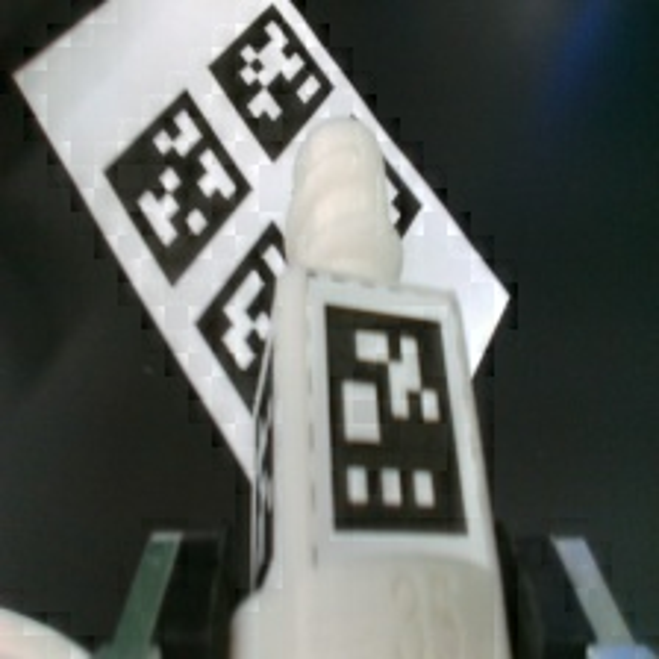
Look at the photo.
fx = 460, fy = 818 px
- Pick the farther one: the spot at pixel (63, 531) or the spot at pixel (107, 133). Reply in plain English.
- the spot at pixel (107, 133)
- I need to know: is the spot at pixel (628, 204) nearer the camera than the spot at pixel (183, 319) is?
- no
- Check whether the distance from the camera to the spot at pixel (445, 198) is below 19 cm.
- no
